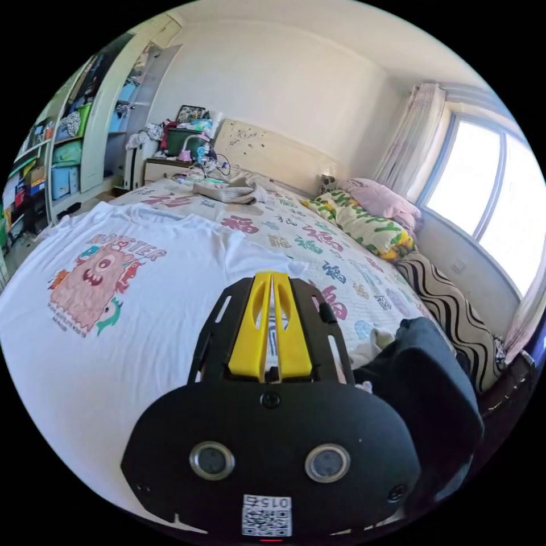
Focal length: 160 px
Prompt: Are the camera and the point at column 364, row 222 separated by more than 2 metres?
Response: no

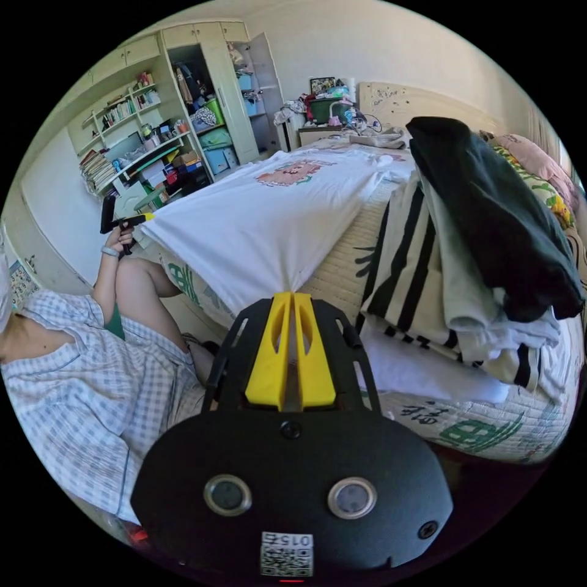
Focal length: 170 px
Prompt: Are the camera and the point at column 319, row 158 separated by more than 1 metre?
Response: no

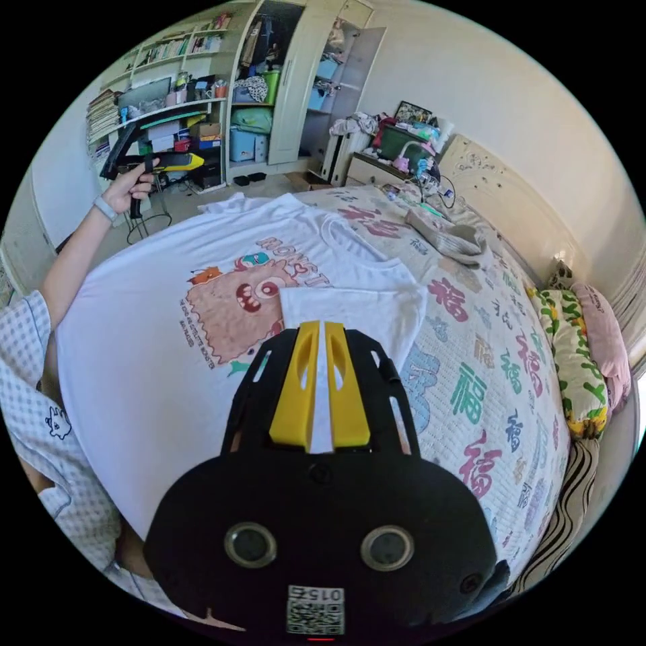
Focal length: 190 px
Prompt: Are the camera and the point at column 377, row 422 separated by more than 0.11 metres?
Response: no

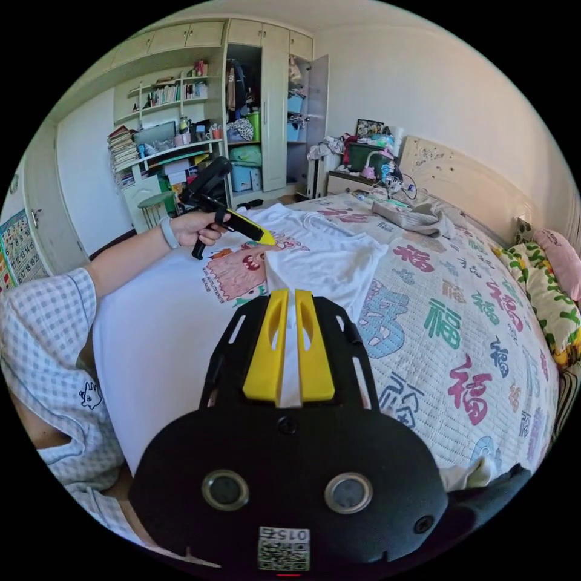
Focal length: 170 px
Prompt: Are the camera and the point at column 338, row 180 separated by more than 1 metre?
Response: yes

